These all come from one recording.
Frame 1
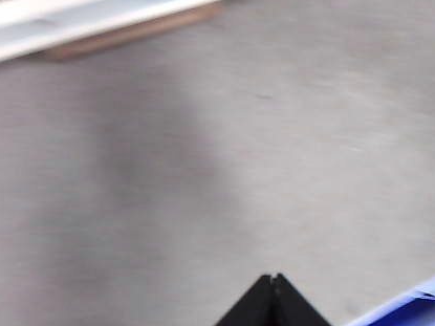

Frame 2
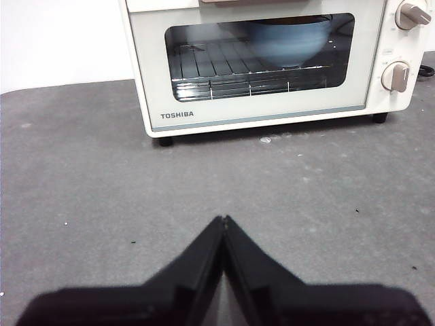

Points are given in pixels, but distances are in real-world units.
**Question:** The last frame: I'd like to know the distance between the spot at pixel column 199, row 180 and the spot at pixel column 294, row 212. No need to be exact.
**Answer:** My estimate is 11 centimeters.

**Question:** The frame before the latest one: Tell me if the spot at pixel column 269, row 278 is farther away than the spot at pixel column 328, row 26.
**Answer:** nope

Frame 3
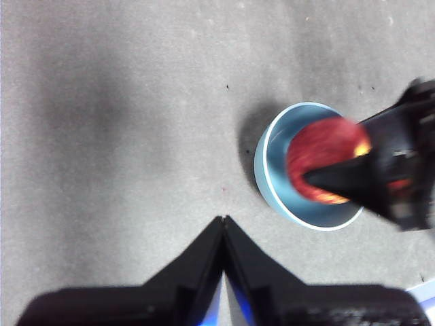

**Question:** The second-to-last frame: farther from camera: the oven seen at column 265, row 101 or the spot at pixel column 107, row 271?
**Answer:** I think the oven seen at column 265, row 101.

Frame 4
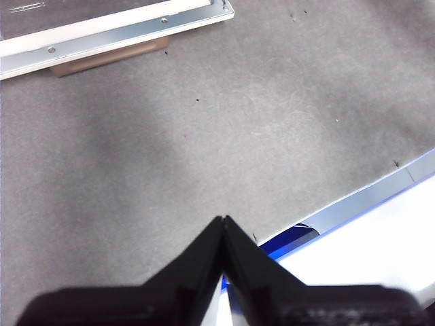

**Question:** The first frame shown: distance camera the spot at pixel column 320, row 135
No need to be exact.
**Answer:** 36 centimeters, roughly.

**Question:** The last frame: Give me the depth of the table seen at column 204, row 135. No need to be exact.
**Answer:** Roughly 36 centimeters from the viewpoint.

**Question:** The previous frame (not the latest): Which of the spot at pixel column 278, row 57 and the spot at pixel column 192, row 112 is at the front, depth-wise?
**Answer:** The spot at pixel column 192, row 112 is closest.

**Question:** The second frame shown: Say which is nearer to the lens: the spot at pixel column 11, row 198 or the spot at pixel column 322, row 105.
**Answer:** The spot at pixel column 11, row 198 is closest.

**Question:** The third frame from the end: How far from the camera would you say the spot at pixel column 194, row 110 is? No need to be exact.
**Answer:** It's 39 centimeters away.

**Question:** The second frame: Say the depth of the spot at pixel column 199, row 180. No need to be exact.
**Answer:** Depth: 36 centimeters.

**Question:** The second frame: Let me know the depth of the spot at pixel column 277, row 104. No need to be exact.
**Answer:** Roughly 40 centimeters from the viewpoint.

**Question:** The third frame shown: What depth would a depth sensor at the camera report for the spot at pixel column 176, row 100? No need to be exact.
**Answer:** About 30 centimeters from the camera.

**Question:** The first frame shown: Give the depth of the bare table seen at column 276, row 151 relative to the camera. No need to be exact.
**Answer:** I'd estimate 36 centimeters.

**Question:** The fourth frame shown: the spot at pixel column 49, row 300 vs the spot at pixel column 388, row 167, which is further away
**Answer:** the spot at pixel column 388, row 167

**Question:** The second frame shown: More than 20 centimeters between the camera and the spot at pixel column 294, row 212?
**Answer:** yep

